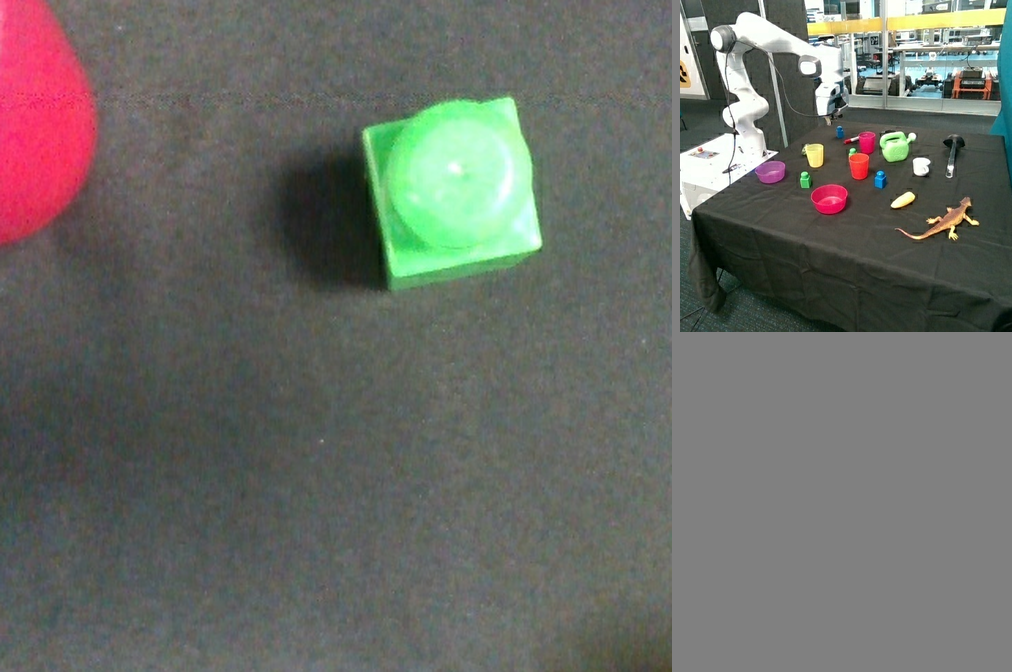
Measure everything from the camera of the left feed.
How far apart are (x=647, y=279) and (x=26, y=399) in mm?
152

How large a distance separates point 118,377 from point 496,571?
0.102 m

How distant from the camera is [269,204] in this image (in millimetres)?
233

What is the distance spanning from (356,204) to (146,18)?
0.067 metres

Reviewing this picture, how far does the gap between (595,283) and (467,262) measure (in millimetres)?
50

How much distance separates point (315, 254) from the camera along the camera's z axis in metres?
0.232

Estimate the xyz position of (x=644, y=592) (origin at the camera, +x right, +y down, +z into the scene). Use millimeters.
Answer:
(73, 61, 227)

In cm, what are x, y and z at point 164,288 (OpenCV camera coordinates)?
(-4.1, -1.2, 23.4)

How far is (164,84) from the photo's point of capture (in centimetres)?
23.4

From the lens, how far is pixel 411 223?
0.178m

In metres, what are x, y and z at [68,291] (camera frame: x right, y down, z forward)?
(-0.065, -0.011, 0.235)

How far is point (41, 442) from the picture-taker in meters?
0.235

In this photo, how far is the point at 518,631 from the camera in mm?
228

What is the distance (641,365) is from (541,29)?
8.4 centimetres

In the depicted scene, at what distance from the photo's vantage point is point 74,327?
235 mm

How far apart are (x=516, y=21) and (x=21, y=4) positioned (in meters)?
0.119

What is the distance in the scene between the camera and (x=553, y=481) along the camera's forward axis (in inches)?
9.00

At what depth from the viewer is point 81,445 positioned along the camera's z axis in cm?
23.5
